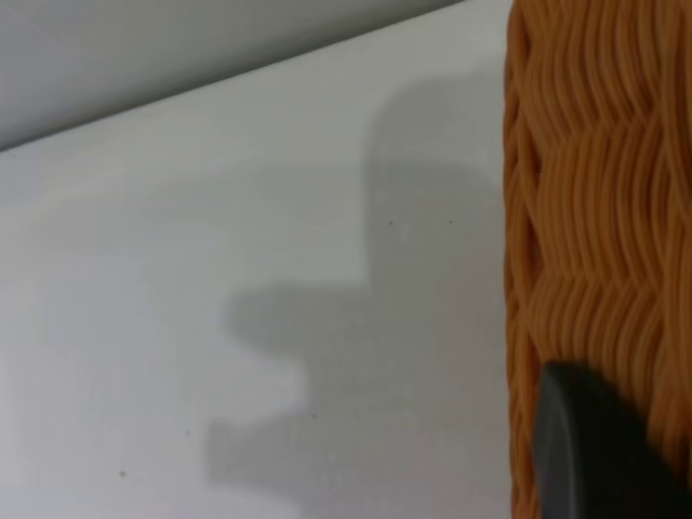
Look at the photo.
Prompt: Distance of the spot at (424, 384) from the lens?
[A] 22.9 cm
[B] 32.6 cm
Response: [B]

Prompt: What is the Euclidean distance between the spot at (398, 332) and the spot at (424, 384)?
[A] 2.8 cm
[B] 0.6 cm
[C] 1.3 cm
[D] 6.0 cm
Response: [A]

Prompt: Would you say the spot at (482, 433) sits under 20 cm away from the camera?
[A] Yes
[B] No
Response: [B]

